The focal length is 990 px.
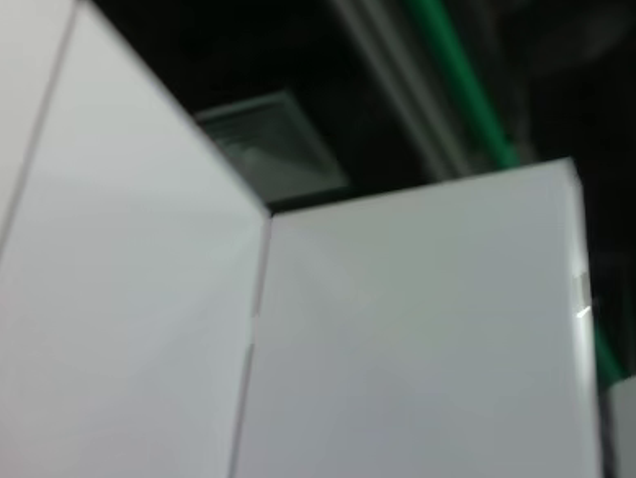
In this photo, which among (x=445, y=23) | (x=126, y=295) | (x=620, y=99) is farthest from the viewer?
(x=620, y=99)

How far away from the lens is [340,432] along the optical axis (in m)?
1.095

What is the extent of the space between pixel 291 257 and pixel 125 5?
6.880ft

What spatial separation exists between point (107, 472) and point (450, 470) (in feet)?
1.133

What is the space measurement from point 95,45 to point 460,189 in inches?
18.17

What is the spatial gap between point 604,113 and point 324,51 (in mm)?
1457

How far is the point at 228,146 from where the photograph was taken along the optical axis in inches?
133.49

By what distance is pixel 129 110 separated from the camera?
106.6cm

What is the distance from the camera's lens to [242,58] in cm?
330.3

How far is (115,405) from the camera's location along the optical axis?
3.160 ft

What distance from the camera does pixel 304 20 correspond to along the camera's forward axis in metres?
3.176

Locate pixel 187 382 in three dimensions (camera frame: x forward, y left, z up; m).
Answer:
(1.078, 0.142, -0.156)

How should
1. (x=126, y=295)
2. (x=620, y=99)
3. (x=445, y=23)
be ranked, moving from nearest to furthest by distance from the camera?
(x=126, y=295), (x=445, y=23), (x=620, y=99)

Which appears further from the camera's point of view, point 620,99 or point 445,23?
point 620,99

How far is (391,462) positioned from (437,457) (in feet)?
0.167

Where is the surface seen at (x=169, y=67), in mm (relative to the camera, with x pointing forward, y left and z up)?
(3351, 496, 570)

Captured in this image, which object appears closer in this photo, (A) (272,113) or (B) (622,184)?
(A) (272,113)

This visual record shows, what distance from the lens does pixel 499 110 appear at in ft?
10.630

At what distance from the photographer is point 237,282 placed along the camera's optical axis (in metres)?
1.213

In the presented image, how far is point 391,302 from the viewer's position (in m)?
1.166

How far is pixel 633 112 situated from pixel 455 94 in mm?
1440

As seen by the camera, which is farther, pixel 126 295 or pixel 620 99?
pixel 620 99

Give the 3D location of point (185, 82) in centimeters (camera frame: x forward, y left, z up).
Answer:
(337.9, 44.6, 52.6)
